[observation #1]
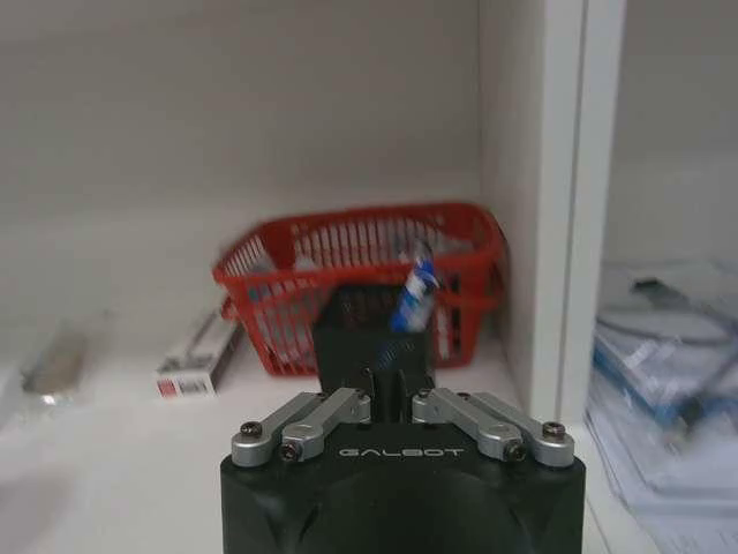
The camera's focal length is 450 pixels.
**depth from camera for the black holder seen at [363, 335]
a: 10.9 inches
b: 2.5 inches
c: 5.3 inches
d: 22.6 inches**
a

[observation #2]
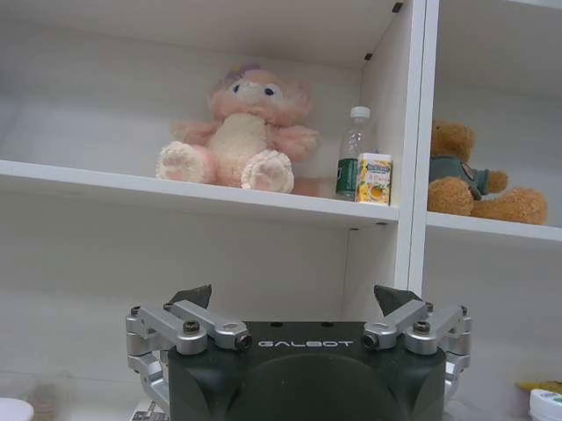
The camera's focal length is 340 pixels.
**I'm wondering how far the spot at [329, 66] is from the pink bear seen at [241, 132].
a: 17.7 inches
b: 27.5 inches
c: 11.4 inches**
c

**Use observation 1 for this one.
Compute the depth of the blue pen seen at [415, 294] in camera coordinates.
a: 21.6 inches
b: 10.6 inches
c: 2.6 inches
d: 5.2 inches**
b

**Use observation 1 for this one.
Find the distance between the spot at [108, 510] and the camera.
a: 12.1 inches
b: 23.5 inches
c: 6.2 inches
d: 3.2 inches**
a

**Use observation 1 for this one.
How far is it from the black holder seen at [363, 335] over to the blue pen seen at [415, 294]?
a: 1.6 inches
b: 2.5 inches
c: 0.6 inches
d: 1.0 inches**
a

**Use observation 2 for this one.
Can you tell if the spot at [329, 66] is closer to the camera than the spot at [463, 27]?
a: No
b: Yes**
a

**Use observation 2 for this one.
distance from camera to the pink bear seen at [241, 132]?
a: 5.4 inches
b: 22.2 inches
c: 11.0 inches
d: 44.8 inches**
b

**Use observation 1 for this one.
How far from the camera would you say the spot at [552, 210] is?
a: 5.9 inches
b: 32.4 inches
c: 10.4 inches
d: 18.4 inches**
c

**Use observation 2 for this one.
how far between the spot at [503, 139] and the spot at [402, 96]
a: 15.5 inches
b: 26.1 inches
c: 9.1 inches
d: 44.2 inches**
a

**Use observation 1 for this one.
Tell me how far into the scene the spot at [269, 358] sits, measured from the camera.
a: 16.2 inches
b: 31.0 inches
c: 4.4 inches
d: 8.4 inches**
a

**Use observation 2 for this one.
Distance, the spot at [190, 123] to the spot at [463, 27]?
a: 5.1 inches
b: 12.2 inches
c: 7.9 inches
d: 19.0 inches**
d

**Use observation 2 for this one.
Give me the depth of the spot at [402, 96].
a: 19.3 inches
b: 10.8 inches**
a

